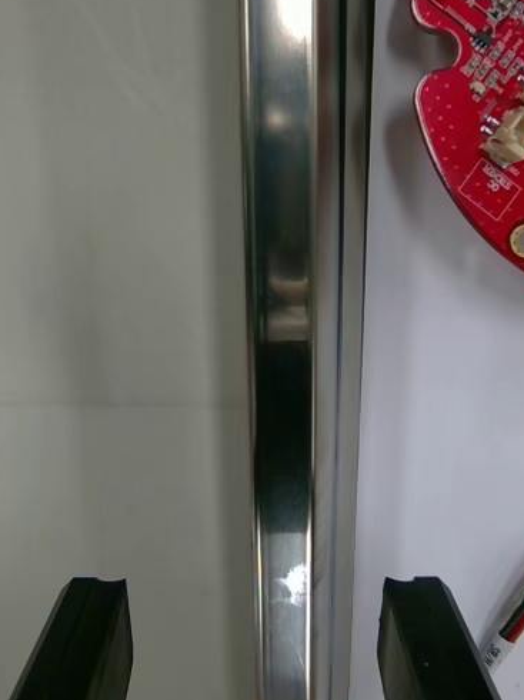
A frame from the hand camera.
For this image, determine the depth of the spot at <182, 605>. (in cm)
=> 15.4 cm.
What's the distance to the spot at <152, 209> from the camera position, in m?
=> 0.119 m.
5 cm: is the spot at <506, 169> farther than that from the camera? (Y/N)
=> Y.
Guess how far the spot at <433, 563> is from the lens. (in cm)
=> 14.3 cm.
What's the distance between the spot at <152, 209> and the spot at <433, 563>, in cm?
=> 10.9 cm.
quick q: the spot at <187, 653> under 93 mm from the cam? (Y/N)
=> N.
